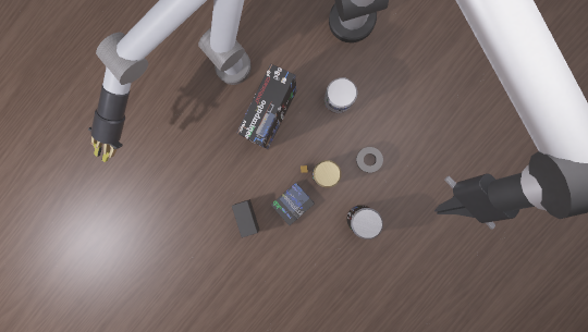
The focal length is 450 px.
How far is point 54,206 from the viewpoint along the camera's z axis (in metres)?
1.224

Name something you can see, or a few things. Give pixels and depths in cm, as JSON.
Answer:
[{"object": "can", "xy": [340, 95], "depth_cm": 110.7}, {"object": "box", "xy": [292, 204], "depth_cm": 118.7}]

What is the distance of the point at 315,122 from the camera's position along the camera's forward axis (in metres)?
1.217

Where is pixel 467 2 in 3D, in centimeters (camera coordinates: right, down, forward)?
(20.9, -20.1, 58.3)

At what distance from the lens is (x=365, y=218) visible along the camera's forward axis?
110.2cm

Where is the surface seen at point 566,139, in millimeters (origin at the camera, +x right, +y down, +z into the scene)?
(330, -33, 608)

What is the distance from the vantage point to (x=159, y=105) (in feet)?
4.015

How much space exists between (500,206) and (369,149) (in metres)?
0.466

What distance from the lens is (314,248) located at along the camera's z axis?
1212mm

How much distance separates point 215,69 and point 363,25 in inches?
15.72

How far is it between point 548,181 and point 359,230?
50.3 centimetres

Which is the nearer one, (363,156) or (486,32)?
(486,32)

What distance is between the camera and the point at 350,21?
1.126 metres

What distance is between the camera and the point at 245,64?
1.187m

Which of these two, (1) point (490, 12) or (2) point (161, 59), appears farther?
(2) point (161, 59)

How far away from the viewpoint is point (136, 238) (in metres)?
1.219

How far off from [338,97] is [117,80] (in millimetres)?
516
